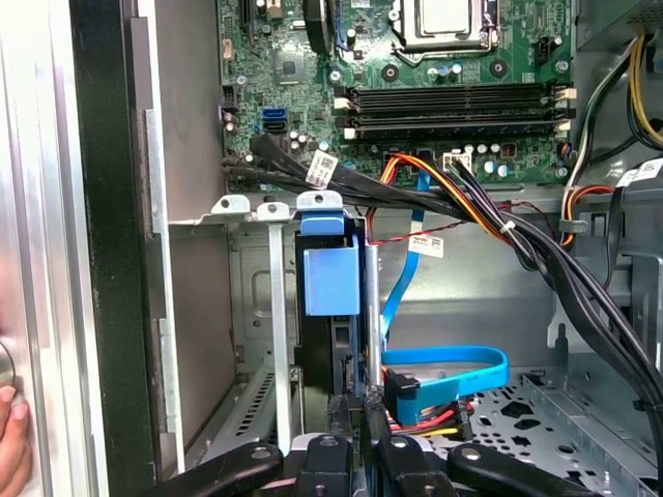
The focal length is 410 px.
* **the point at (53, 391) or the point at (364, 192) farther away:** point at (53, 391)
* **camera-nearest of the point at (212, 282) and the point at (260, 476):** point at (260, 476)
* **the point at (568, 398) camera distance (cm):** 28
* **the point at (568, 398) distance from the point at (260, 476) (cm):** 27
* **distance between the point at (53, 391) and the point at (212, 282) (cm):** 19
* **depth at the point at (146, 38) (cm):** 14
